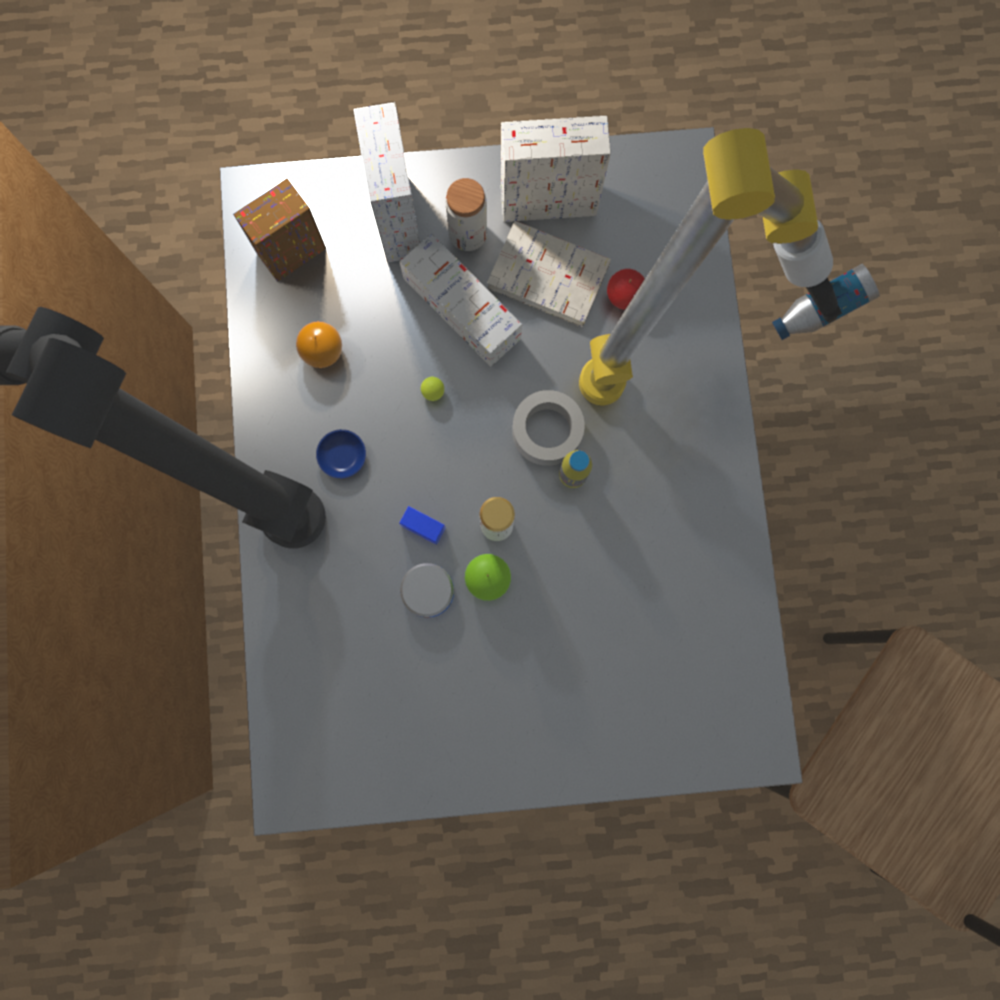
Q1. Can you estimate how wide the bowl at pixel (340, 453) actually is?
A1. 8 centimetres.

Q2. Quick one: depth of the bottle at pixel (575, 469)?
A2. 149 centimetres.

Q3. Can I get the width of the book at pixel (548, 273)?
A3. 18 centimetres.

